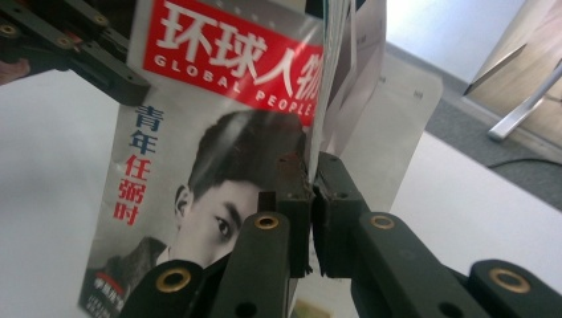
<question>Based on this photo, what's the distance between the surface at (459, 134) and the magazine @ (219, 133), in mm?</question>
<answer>About 1529mm</answer>
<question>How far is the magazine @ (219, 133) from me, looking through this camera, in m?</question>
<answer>About 0.178m</answer>
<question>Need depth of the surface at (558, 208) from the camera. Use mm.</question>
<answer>About 1149mm</answer>
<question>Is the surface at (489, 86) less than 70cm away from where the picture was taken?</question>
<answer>No</answer>
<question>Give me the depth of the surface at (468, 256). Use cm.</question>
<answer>About 29.7cm</answer>
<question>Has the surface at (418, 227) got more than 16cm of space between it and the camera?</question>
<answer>Yes</answer>
